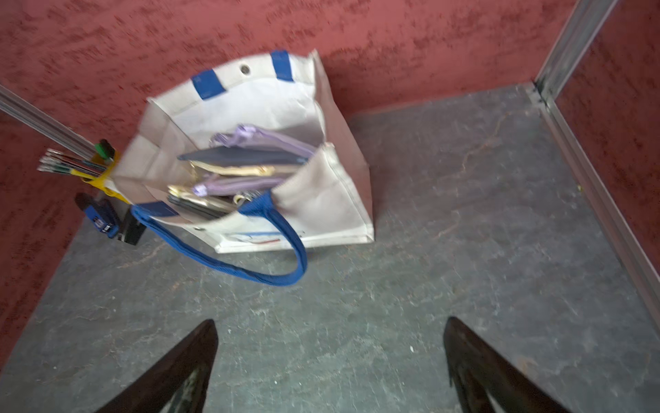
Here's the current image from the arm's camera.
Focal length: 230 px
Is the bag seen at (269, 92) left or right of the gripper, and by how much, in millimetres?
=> 88 mm left
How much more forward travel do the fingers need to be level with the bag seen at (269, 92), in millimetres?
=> 319 mm
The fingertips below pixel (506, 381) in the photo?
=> No
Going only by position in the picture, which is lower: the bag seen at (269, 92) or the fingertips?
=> The fingertips
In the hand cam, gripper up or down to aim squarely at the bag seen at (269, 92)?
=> Up
